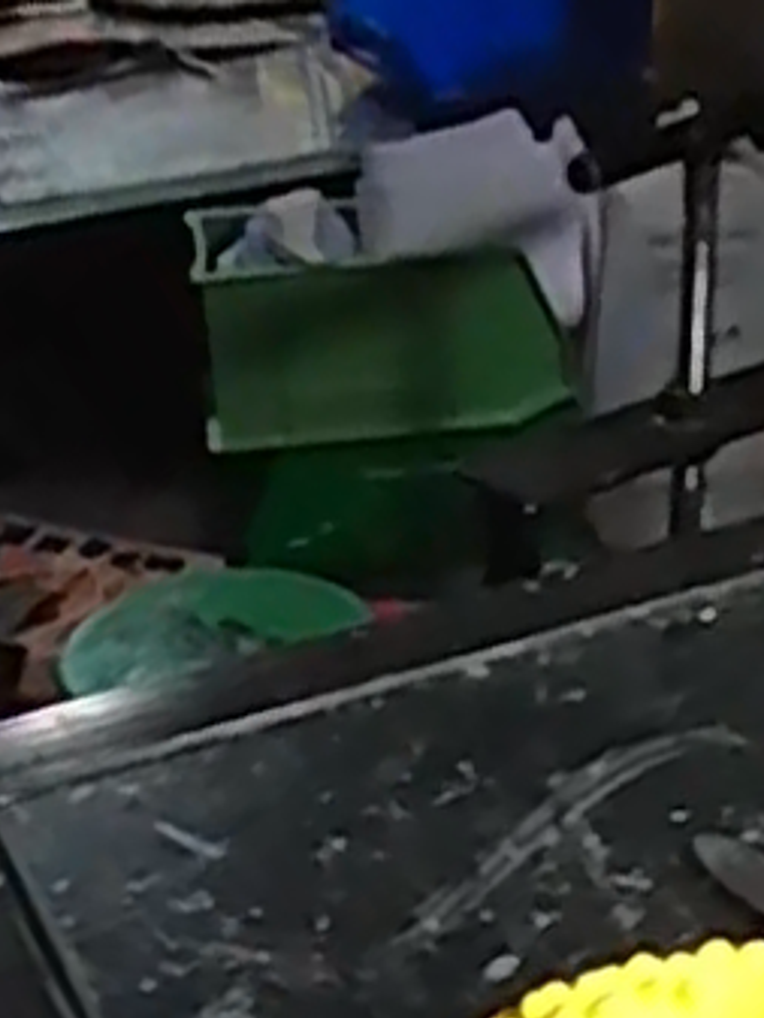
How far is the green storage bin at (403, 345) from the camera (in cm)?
86.6
